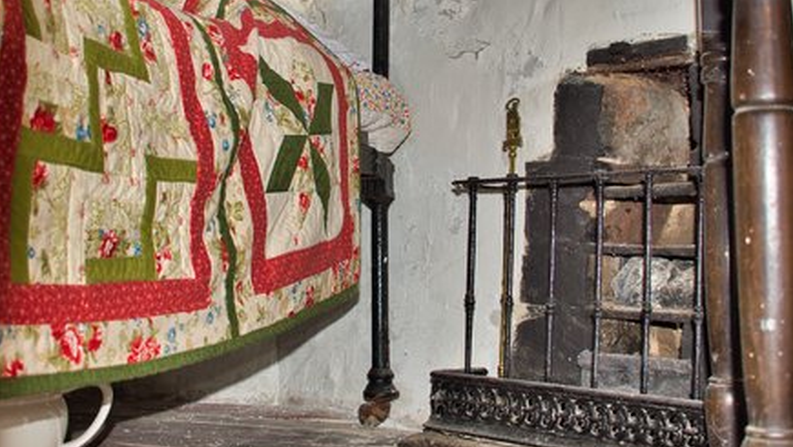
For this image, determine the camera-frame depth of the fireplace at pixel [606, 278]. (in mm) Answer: Roughly 1730mm
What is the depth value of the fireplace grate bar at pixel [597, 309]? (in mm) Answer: Roughly 1564mm
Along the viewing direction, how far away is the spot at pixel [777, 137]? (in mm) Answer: Roughly 928mm
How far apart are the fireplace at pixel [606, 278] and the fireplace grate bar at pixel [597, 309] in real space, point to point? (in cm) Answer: Roughly 17.3cm
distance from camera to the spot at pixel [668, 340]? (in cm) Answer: Roughly 172.3cm
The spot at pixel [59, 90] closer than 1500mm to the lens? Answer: Yes
